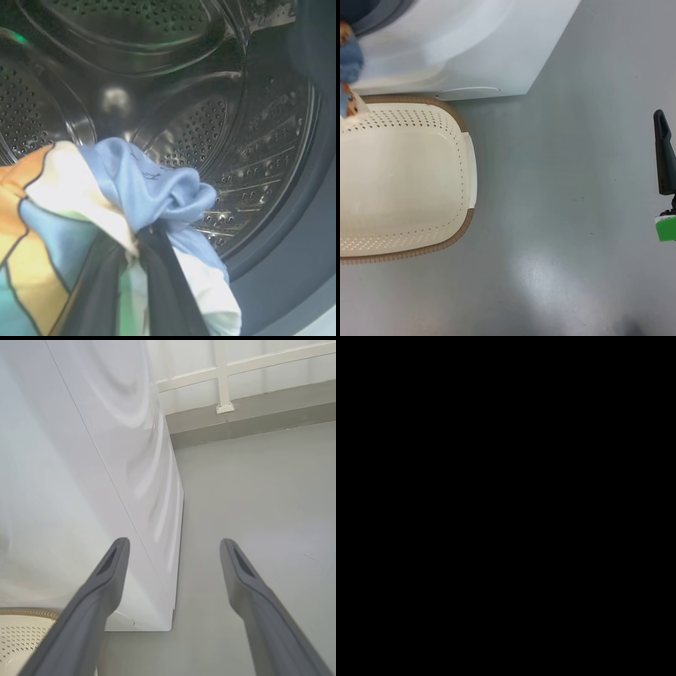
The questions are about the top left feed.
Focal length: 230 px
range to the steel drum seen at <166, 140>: 47.5cm.
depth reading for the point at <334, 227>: 16.2cm.
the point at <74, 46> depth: 37.3cm.
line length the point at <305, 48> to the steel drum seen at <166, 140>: 33.2cm.
